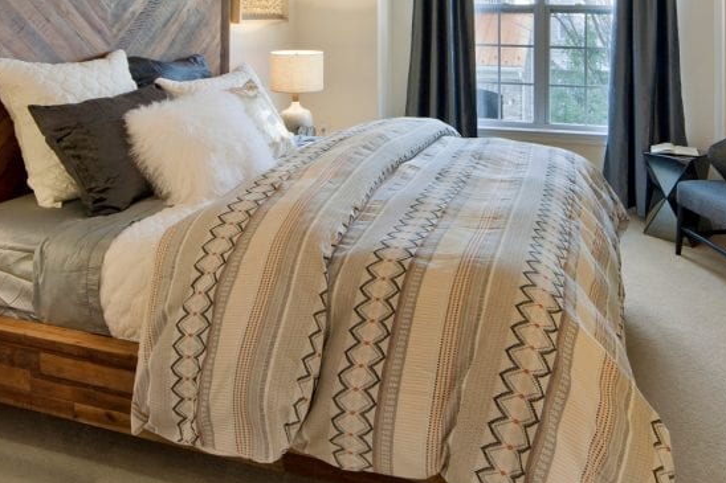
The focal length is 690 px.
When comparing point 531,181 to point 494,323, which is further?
point 531,181

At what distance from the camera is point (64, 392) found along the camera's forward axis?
215 centimetres

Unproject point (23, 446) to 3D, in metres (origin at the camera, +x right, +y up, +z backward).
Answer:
(-1.01, -0.61, -2.33)

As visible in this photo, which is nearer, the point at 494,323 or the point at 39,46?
the point at 494,323

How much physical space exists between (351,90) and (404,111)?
1.35ft

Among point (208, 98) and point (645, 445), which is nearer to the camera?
point (645, 445)

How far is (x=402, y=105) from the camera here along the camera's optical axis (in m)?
4.99

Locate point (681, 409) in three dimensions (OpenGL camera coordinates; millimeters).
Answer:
(1074, -563, -2274)

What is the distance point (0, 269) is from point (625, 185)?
11.6 ft

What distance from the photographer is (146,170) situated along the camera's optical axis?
7.92ft

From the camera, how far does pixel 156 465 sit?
219cm

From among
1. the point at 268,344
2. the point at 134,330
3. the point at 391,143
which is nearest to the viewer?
the point at 268,344

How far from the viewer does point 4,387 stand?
2.25 meters

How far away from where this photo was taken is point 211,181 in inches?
92.3

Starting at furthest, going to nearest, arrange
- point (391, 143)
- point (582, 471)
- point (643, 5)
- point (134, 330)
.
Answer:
1. point (643, 5)
2. point (391, 143)
3. point (134, 330)
4. point (582, 471)

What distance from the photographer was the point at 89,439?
234 centimetres

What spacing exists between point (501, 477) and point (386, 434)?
0.28 meters

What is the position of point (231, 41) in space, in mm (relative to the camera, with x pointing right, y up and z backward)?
(-759, 1185, -4100)

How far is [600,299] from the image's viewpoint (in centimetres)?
175

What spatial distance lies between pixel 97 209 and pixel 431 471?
1370 mm

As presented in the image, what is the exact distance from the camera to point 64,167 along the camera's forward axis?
2.42 metres

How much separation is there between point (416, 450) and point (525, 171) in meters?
1.26

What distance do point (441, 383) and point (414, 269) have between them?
0.28 meters
